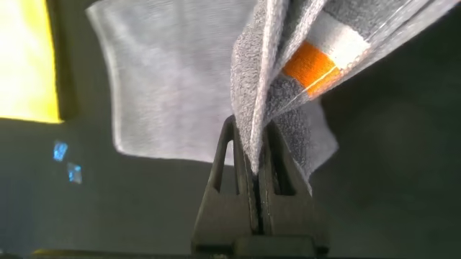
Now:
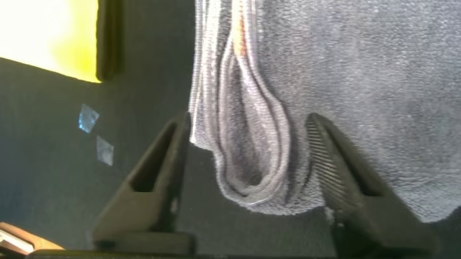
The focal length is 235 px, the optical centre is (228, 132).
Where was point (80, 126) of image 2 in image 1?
[54, 157]
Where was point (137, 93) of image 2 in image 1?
[89, 125]
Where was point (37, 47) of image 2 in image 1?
[19, 105]
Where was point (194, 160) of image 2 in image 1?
[132, 166]
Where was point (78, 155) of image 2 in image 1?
[56, 180]
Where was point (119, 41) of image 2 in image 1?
[71, 92]
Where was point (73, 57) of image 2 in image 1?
[43, 107]
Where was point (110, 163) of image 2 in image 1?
[79, 181]
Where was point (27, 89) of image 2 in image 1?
[15, 136]
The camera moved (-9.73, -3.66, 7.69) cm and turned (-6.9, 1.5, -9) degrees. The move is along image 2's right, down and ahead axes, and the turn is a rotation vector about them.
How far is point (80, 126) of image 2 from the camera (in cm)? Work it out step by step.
In image 1: (54, 157)
Lens distortion: small
With the camera's turn undone = (54, 157) rotated by (6.9, -1.5, 9) degrees = (44, 100)
Disparity in x = 44 - 80 = -36 px
Pixels from centre = 44 - 228 = -184 px
Depth = (focal length × move right - pixels from centre × move ahead) / disparity = (235 × (-9.73) - (-184) × 7.69) / (-36) = (-2286.55 - (-1414.96)) / (-36) = -871.59 / (-36) = 24.2 cm
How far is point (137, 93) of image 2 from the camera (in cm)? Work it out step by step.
In image 1: (89, 125)
Lens distortion: small
With the camera's turn undone = (89, 125) rotated by (6.9, -1.5, 9) degrees = (83, 73)
Disparity in x = 83 - 137 = -54 px
Pixels from centre = 83 - 228 = -145 px
Depth = (focal length × move right - pixels from centre × move ahead) / disparity = (235 × (-9.73) - (-145) × 7.69) / (-54) = (-2286.55 - (-1115.05)) / (-54) = -1171.5 / (-54) = 21.7 cm
